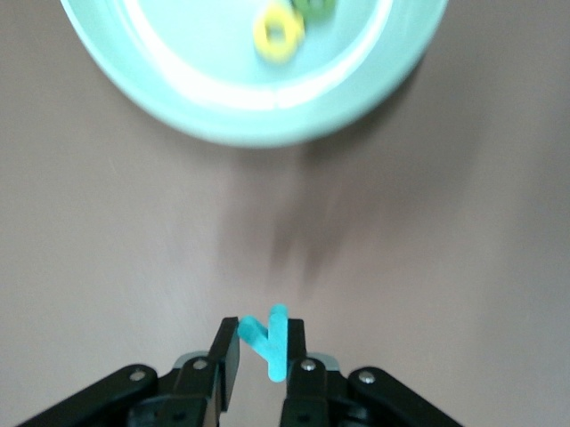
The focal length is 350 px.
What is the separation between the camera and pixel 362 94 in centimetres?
18.2

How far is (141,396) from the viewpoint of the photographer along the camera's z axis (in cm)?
10.4

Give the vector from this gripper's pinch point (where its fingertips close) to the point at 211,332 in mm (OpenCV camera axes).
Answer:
(-38, 16, 58)

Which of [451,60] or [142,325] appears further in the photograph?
[142,325]

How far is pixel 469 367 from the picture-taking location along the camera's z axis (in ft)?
0.752

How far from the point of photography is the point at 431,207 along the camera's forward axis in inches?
8.32

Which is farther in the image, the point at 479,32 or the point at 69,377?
the point at 69,377

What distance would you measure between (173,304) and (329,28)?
18.9 cm

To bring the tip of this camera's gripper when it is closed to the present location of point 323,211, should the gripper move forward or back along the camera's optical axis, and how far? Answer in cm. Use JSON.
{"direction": "forward", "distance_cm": 4.7}

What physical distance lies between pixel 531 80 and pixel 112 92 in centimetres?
24.4

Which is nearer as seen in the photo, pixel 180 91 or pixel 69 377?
pixel 180 91

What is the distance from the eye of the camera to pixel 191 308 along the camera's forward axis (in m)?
0.219

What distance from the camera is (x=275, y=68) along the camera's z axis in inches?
7.54

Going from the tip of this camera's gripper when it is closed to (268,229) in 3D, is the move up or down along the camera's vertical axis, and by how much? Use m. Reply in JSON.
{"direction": "up", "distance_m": 0.051}

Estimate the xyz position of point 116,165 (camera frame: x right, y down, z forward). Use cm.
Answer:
(-10.2, -2.9, 20.4)

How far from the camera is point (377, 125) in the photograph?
0.203m

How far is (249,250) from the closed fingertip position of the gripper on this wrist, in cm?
6.4

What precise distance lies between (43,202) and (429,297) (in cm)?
24.7

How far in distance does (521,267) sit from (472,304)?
39 millimetres

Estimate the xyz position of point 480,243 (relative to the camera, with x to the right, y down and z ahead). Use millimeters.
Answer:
(122, 18, 215)

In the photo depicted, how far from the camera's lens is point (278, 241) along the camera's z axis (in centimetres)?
21.3

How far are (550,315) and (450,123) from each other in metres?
0.144

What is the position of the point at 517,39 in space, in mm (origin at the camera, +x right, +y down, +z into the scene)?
(132, -101, 197)

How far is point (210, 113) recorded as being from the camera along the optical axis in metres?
0.184

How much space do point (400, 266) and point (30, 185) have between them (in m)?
0.231
